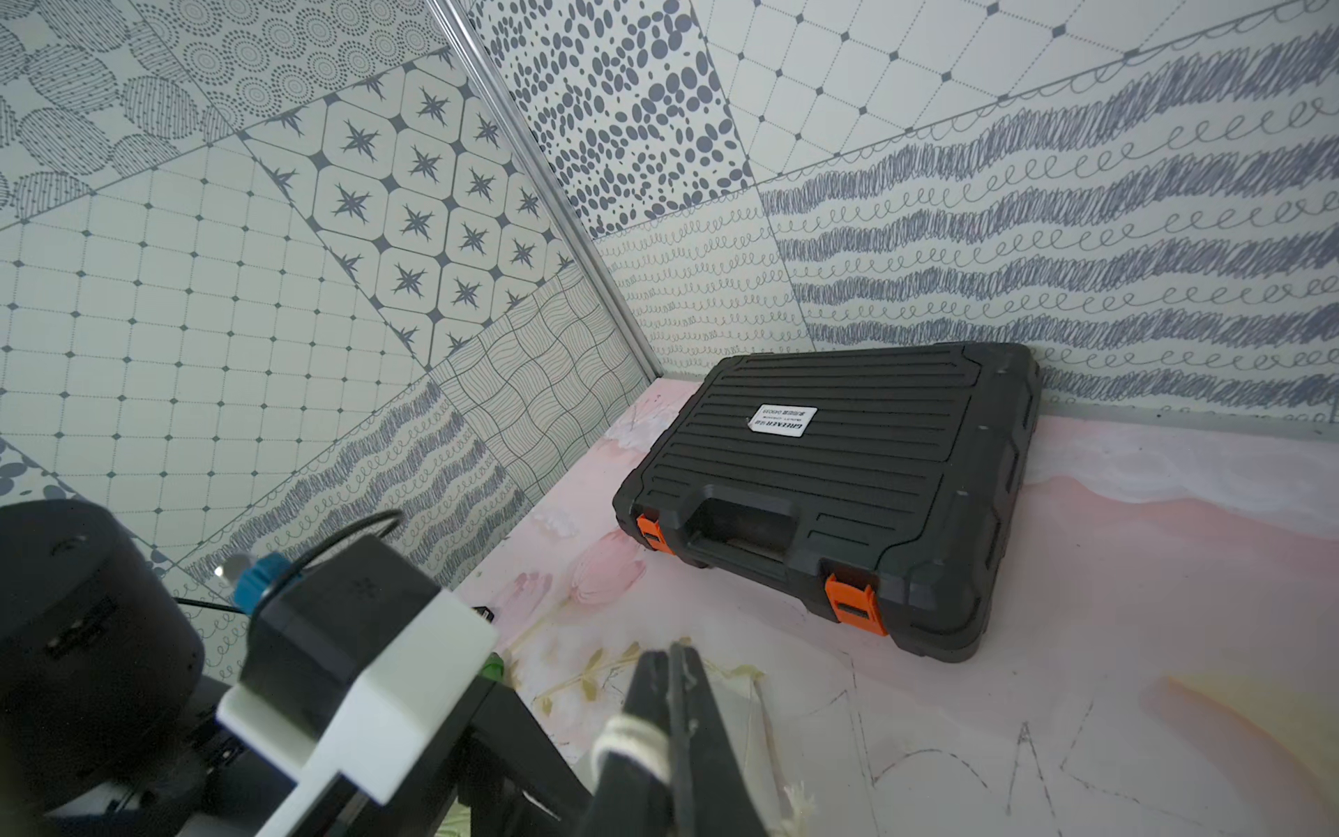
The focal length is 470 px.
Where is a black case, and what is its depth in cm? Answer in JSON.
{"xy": [862, 515], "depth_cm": 36.6}
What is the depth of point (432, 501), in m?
0.739
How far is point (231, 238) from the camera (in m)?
0.569
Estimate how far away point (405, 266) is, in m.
0.687
